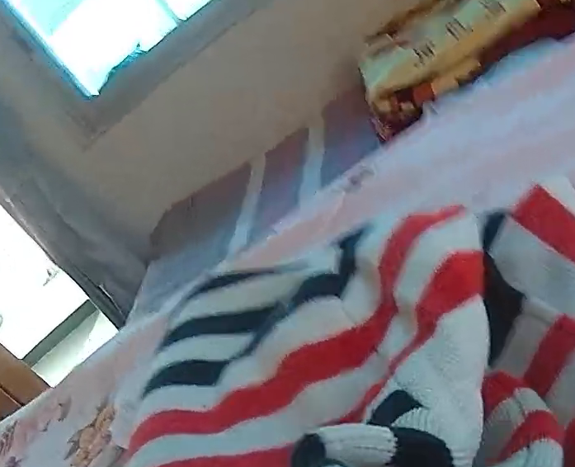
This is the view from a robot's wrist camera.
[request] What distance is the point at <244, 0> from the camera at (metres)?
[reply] About 1.764 metres.
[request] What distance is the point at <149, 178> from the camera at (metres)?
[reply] About 2.000 metres.
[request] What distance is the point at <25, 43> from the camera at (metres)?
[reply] About 1.850 metres.
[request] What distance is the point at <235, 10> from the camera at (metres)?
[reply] About 1.776 metres.
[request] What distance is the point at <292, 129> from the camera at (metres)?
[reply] About 1.878 metres.
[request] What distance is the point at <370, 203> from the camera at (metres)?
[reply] About 0.404 metres.
